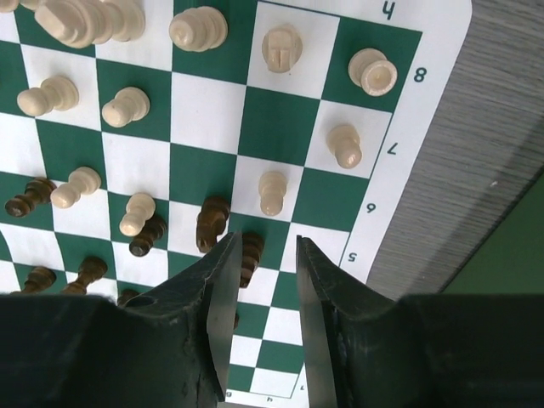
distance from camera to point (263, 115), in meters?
It's roughly 0.169 meters from the lens.

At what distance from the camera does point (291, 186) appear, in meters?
Close to 0.188 meters.

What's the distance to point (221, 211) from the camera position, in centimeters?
Its depth is about 18.4 centimeters.

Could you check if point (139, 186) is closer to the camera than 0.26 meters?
Yep.

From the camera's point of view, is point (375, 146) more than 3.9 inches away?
Yep.

